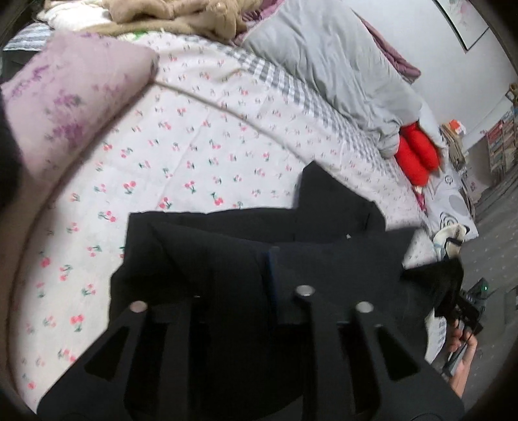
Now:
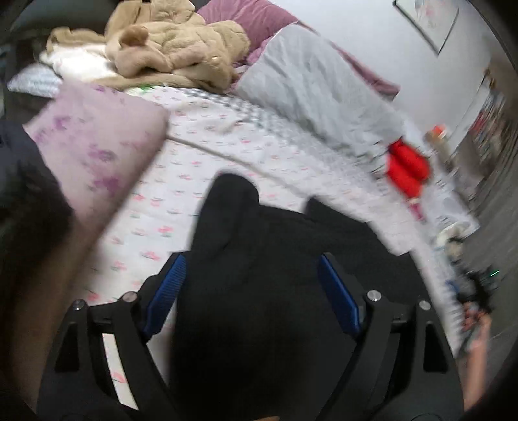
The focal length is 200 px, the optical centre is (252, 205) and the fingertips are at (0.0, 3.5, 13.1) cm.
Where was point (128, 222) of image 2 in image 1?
[90, 175]
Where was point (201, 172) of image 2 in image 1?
[185, 121]
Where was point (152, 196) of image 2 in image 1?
[123, 146]
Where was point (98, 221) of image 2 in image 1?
[55, 175]
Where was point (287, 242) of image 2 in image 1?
[277, 212]
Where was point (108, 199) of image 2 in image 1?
[68, 149]
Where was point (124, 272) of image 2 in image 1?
[78, 235]
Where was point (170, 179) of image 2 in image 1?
[147, 128]
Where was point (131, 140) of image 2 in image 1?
[106, 83]
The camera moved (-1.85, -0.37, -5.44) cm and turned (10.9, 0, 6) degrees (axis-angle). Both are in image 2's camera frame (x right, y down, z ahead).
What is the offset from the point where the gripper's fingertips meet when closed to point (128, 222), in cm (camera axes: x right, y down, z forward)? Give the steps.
In image 1: (90, 175)
Lens distortion: too large to triangulate
Depth by eye ≈ 21.7 cm
Right of the camera ≈ -15.7 cm
Down from the camera ≈ 2.1 cm
From the fingertips = (right, down, depth) − fingertips = (-15.7, 2.1, 21.7) − (0.0, 3.5, 13.1) = (-15.7, -1.4, 8.6) cm
Between the fingers? no
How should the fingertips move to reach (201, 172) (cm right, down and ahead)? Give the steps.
In image 1: (185, 121)
Lens distortion: too large to triangulate
Depth by eye ≈ 33.4 cm
Right of the camera ≈ -8.7 cm
Down from the camera ≈ -5.7 cm
From the fingertips = (right, down, depth) − fingertips = (-8.7, -5.7, 33.4) − (0.0, 3.5, 13.1) = (-8.7, -9.2, 20.3) cm
Between the fingers? no
